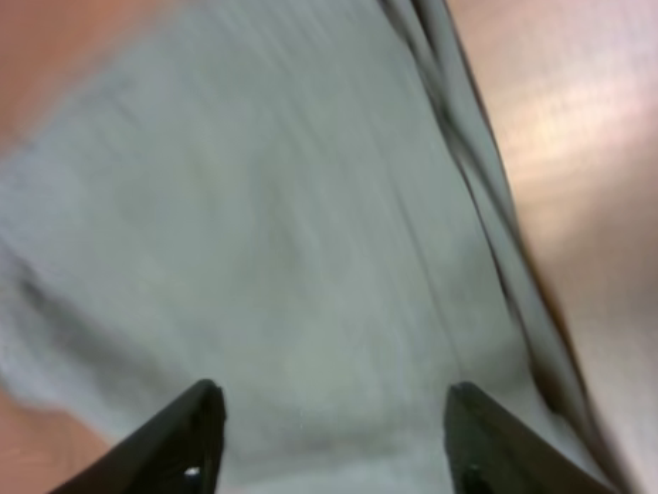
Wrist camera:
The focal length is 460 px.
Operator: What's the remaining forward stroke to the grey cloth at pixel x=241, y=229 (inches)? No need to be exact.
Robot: about 6 inches
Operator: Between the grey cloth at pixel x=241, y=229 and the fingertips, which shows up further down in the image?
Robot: the fingertips
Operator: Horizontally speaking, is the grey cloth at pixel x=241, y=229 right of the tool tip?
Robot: no
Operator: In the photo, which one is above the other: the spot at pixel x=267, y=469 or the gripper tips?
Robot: the gripper tips
